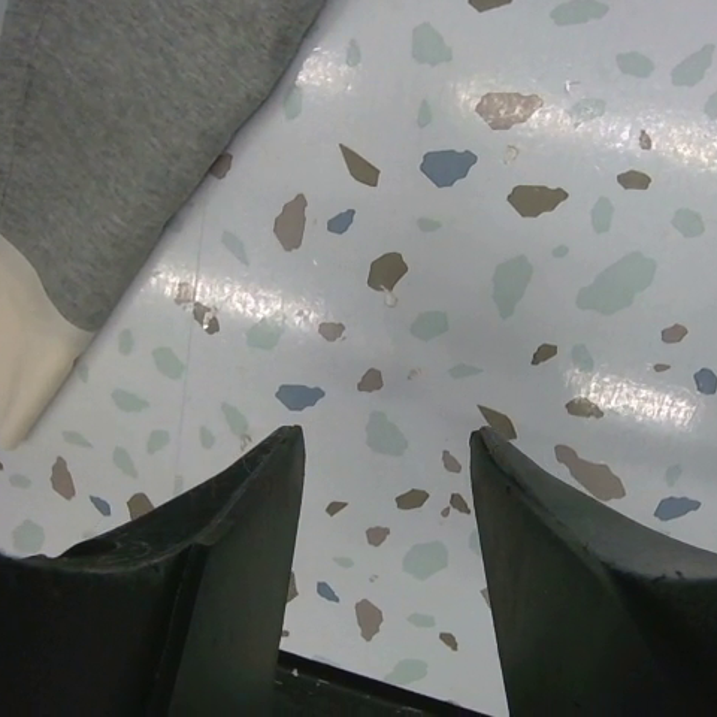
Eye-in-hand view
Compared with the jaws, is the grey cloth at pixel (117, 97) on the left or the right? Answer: The grey cloth? left.
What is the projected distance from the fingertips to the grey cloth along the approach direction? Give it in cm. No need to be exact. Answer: Something like 13 centimeters.
